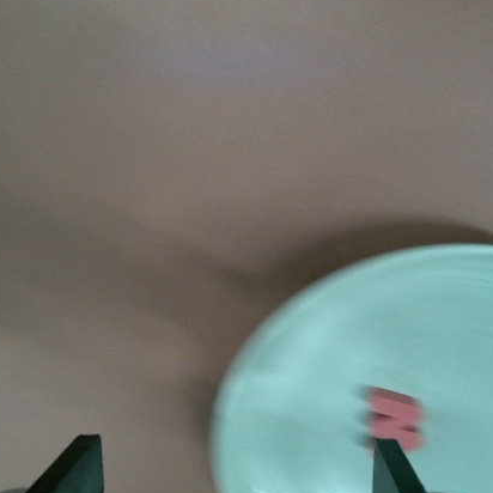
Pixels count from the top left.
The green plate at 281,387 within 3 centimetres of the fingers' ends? No.
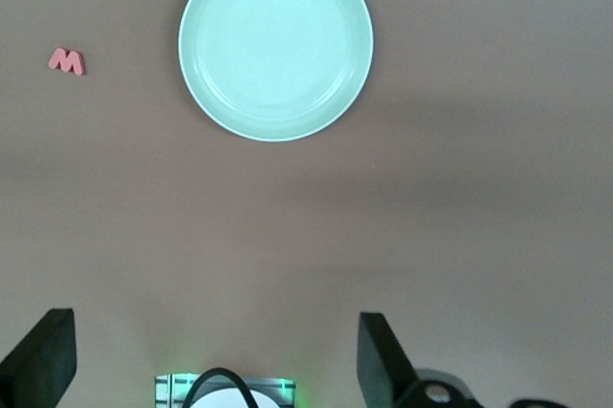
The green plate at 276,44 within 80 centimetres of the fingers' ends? Yes.
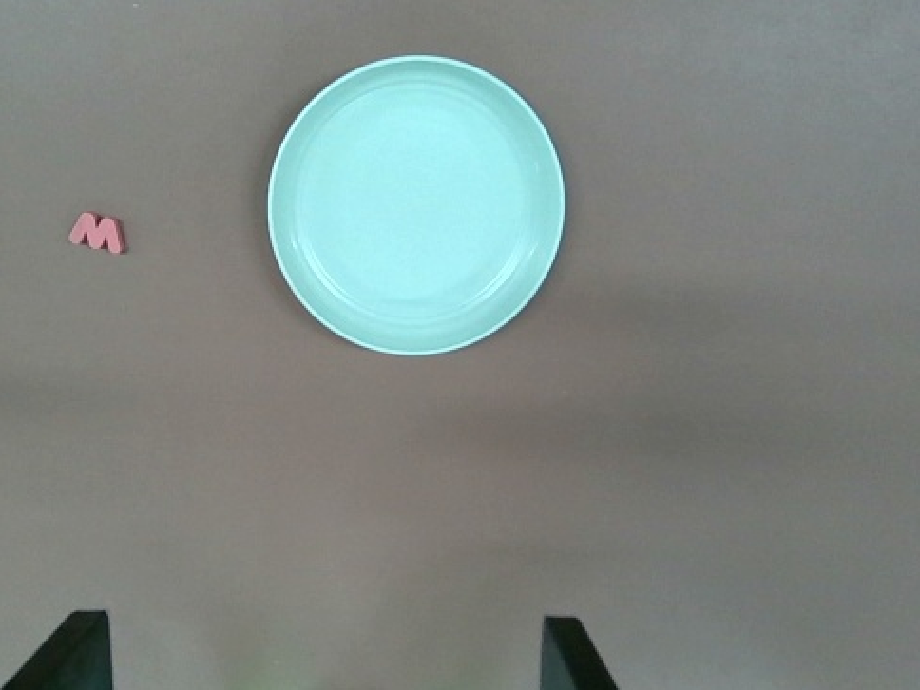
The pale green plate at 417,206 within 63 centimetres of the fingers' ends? Yes.
